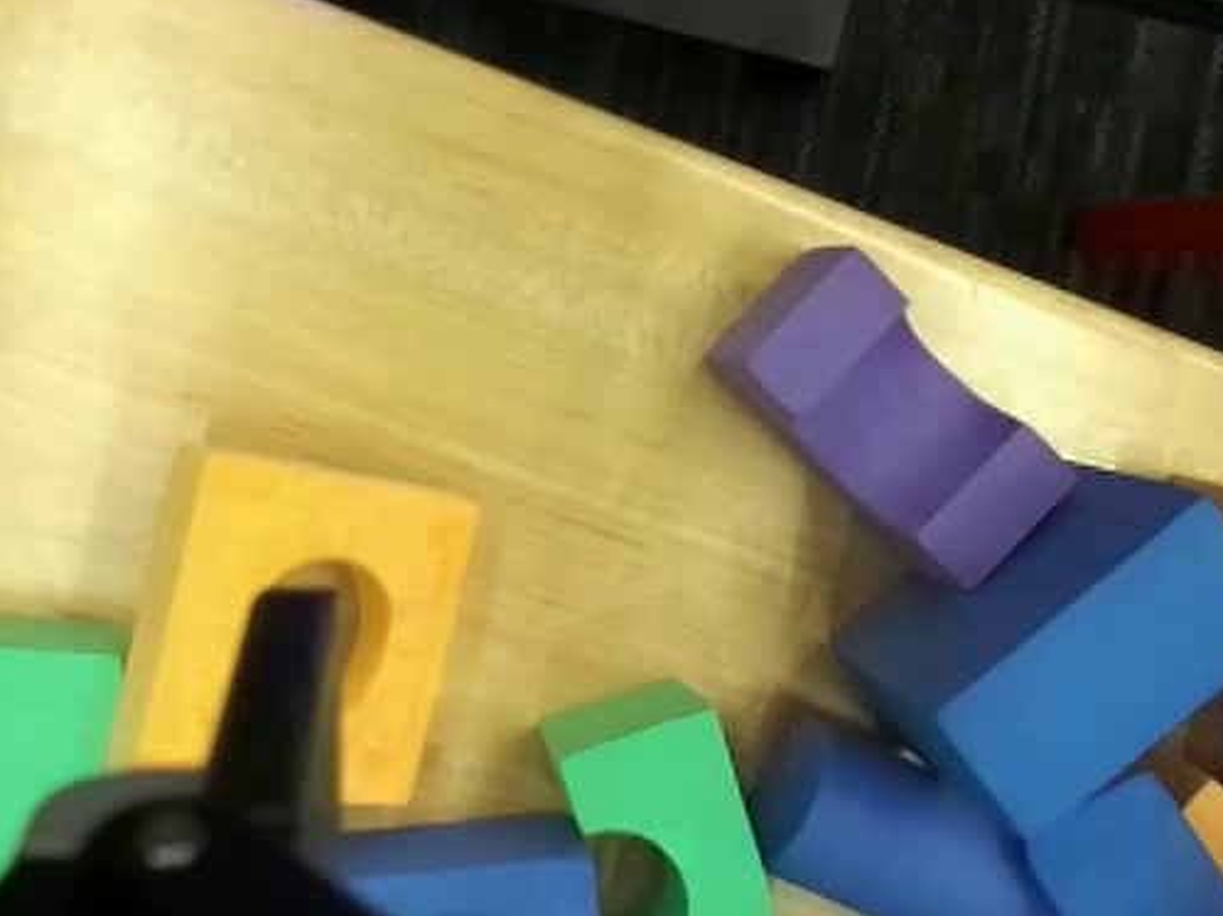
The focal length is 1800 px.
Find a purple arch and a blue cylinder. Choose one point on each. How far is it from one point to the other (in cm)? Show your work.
Purple arch: pixel (900, 416), depth ~ 42.4 cm
Blue cylinder: pixel (914, 863), depth ~ 41.8 cm
Difference across the image ~ 10.4 cm
Depth difference = 42.4 - 41.8 = 0.6 cm
Distance = sqrt(difference across the image**2 + depth difference**2) = sqrt(10.4**2 + 0.6**2) = 10.4 cm
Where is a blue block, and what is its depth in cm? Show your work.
Location: (1111, 666)
Opposite edges: (1010, 555), (1143, 753)
Size in pixels = sqrt((1143 - 1010)**2 + (753 - 555)**2) = 239 px
Real size ~ 5.3 cm
Distance = focal length * real size / size in pixels = 1800 * 5.3 / 239 = 39.9 cm
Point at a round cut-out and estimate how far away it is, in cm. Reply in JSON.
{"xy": [723, 863], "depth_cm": 41.7}
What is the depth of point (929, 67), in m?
1.621
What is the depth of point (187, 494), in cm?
39.0
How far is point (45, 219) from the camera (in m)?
0.427
